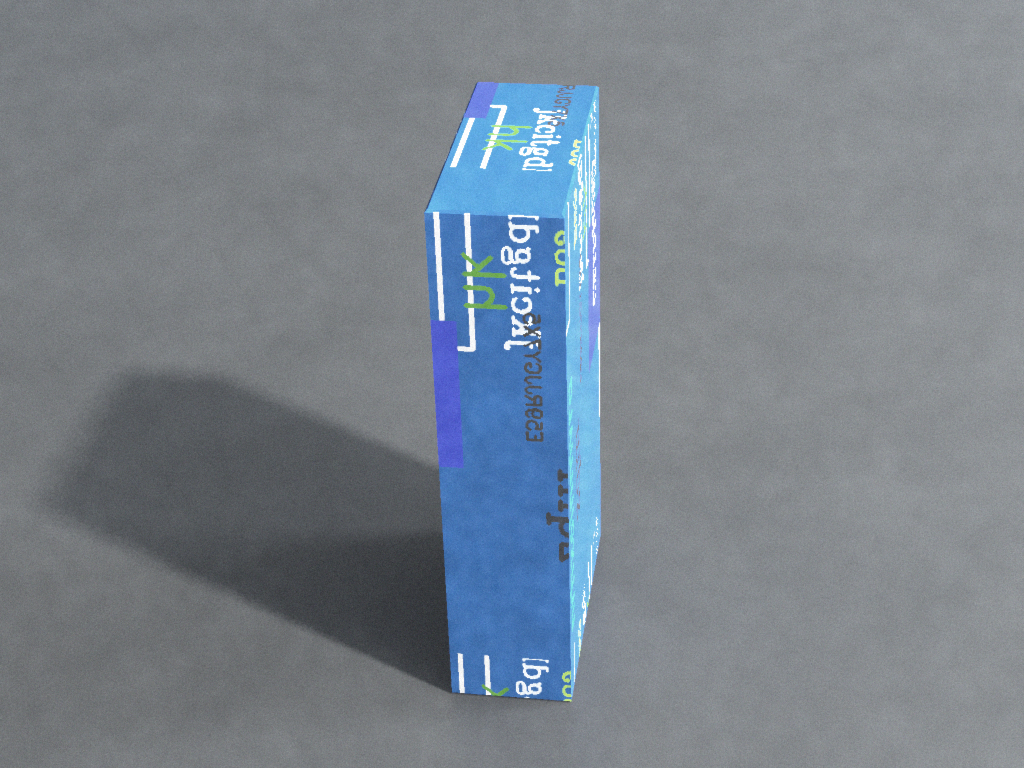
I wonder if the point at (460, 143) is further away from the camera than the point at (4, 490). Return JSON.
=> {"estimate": false}
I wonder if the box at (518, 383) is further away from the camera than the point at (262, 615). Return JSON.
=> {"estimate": false}
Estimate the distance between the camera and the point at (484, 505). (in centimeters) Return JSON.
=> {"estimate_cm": 57.7}
